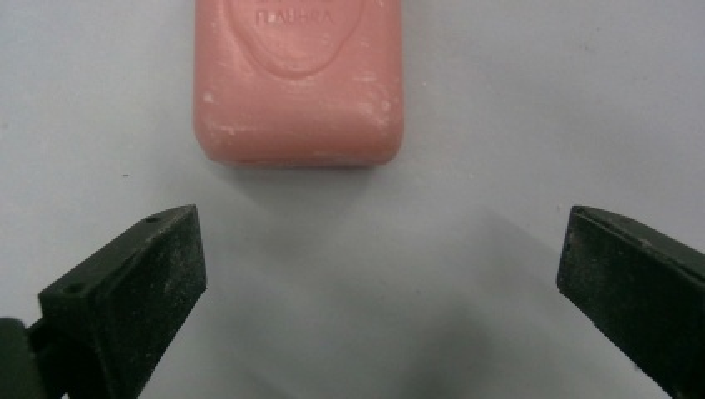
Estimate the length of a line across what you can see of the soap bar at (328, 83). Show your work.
Real span ≈ 4.7 cm
Edges: (195, 83), (401, 83)
Apparent span = 401 − 195 = 206 px
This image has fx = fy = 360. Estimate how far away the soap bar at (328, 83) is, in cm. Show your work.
Distance = focal length × real span / apparent span = 360 × 4.7 / 206 = 8.2 cm
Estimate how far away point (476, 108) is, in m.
0.110
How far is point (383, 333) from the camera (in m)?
0.107
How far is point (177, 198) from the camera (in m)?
0.110
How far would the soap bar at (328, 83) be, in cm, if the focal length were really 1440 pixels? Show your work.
Distance = focal length × real span / apparent span = 1440 × 4.7 / 206 = 32.9 cm
